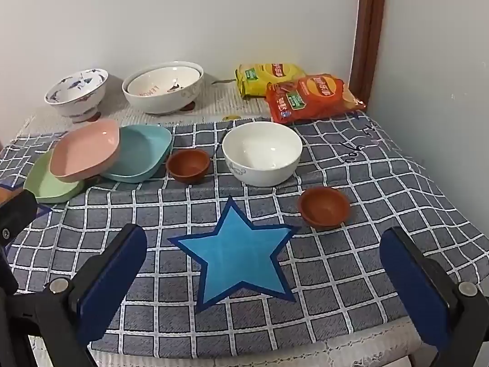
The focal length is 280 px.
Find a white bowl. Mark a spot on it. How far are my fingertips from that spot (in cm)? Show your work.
Where the fingertips would meet: at (265, 225), depth: about 12.9 cm
White bowl: at (261, 158), depth: about 46.7 cm
Ahead = object depth - fingertip depth = 46.7 - 12.9 = 33.8 cm
Right of the fingertips: about -0.4 cm
Down from the fingertips: about -2.0 cm
Distance = sqrt(ahead^2 + right^2 + down^2) = sqrt(33.8^2 + (-0.4)^2 + (-2.0)^2) = 33.9 cm
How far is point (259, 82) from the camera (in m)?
0.636
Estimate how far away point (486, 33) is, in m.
0.343
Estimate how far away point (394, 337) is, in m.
0.243
